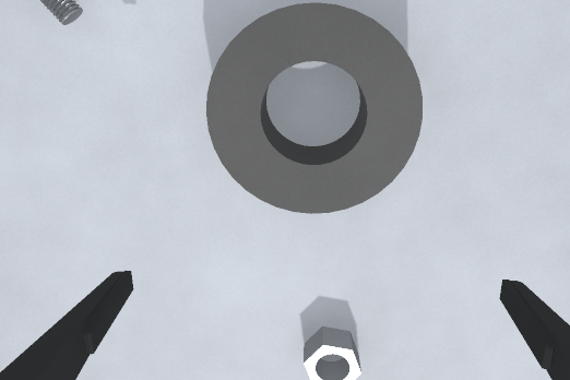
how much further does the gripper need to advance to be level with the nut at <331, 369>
44 millimetres
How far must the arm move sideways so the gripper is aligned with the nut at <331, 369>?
right: 8 millimetres
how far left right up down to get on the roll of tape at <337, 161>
right: 7 millimetres; up: 21 millimetres
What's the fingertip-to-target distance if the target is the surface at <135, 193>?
81 millimetres
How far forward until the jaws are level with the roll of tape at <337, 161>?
31 millimetres
